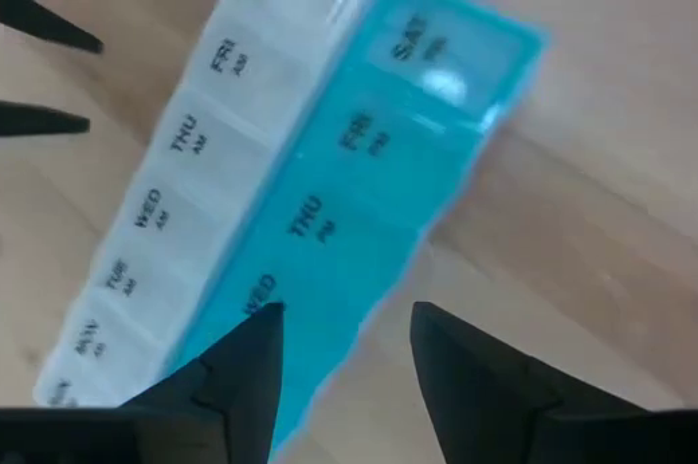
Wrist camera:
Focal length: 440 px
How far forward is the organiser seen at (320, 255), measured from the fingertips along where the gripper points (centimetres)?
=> ~1.9 cm
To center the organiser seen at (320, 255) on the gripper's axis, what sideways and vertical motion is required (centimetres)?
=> 0.7 cm left, then 0.9 cm up
